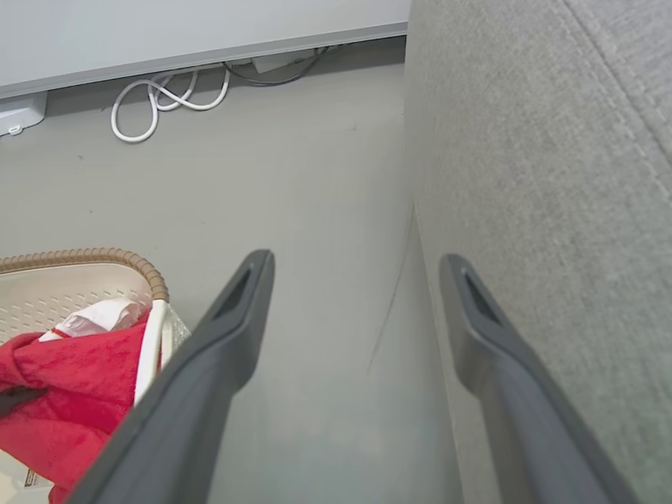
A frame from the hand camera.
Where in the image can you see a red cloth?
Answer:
(72, 385)
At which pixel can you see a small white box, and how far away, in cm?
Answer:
(13, 116), 69.2cm
